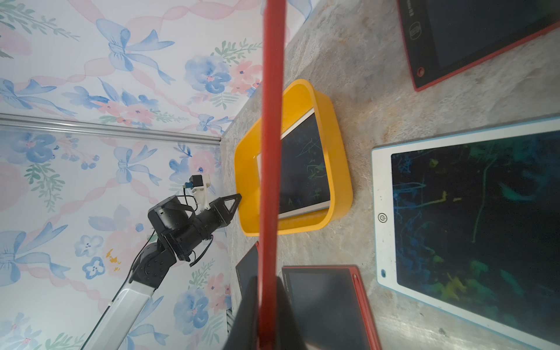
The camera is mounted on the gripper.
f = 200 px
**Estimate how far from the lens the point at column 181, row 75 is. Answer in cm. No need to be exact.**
62 cm.

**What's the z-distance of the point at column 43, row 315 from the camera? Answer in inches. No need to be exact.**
That's 25 in.

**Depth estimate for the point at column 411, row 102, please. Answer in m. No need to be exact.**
It's 0.28 m away.

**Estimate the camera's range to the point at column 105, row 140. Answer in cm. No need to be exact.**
Around 84 cm.

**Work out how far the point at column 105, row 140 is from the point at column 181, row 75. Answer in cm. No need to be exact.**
Best guess: 50 cm.

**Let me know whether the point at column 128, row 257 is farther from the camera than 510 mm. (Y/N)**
Y

